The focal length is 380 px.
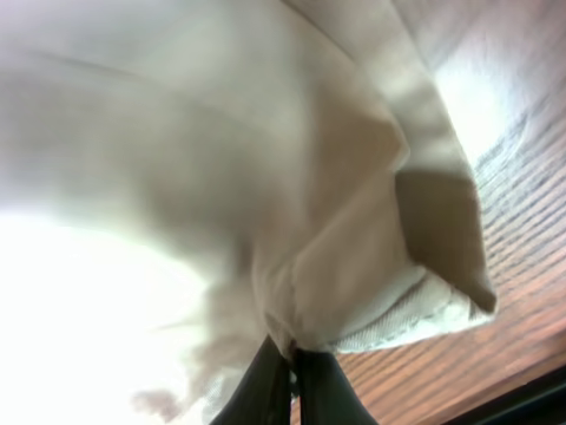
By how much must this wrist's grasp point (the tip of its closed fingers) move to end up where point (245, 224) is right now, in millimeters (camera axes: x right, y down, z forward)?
(-12, -31, 8)

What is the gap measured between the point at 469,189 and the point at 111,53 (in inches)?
3.51

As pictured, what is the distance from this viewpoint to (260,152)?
91 mm

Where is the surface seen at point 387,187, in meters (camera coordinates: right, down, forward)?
(0.025, -0.006, 0.092)

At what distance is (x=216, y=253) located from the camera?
0.109 metres

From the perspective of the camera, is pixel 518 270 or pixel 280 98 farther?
pixel 518 270

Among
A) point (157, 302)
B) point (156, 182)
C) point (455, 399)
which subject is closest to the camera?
point (156, 182)

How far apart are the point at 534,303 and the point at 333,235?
8.2 centimetres

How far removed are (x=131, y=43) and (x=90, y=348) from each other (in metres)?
0.110

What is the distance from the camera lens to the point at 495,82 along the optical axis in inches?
3.31

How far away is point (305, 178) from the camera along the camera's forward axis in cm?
9.3

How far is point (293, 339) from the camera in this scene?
0.289ft

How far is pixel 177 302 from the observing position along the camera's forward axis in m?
0.121

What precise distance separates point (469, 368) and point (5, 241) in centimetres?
17.1

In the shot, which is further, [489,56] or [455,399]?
[455,399]

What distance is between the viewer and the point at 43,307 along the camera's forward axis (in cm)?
12.8

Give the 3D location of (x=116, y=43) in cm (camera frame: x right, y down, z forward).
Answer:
(-3.4, -3.5, 7.9)

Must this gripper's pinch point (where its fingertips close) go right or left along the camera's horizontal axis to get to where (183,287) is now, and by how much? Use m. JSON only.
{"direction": "left", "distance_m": 0.033}

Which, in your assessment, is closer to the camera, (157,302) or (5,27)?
(5,27)

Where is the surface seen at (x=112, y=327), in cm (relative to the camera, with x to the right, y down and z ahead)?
(-5.8, 3.9, 13.1)

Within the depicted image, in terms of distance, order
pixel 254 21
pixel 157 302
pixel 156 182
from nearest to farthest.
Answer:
pixel 254 21
pixel 156 182
pixel 157 302

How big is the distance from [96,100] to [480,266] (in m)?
0.110

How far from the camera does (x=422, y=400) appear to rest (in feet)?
0.556

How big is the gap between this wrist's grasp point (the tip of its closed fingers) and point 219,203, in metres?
0.042

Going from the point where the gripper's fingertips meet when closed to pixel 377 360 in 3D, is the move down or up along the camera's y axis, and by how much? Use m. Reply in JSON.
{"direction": "down", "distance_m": 0.025}

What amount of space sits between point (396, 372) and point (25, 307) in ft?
0.459

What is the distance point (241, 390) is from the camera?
0.210 ft
